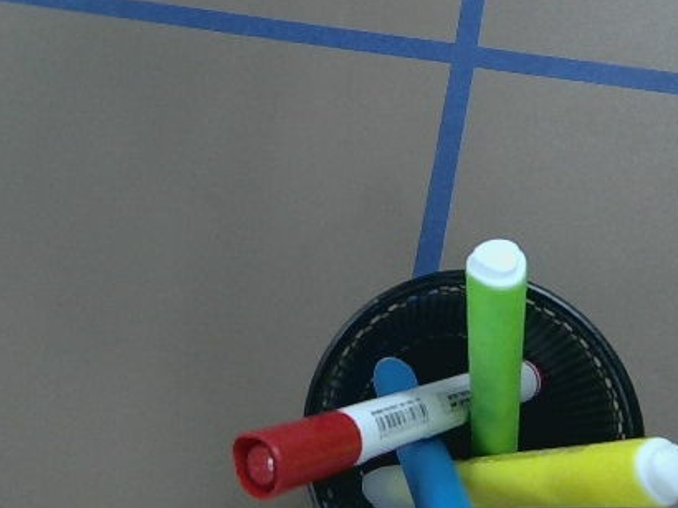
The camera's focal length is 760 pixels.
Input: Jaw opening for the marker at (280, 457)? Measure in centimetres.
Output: 1.4 cm
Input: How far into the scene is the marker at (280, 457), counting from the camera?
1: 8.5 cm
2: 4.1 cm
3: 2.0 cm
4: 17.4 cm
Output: 4: 17.4 cm
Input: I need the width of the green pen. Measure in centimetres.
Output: 1.4 cm
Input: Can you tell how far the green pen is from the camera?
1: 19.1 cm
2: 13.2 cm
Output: 1: 19.1 cm
